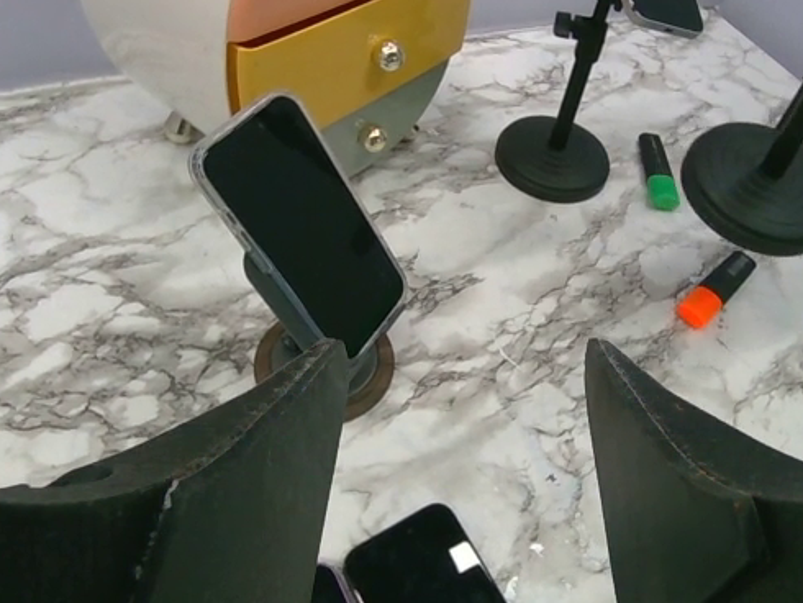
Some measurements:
Question: If the image were mirrored left to right before planning, on which side, left or right, would the small stand located at <757, 184> appear?
Answer: left

Question: Would the left arm have the shorter reach to the small stand located at <757, 184>, if arms stood at the photo's left and right edges?
Answer: no

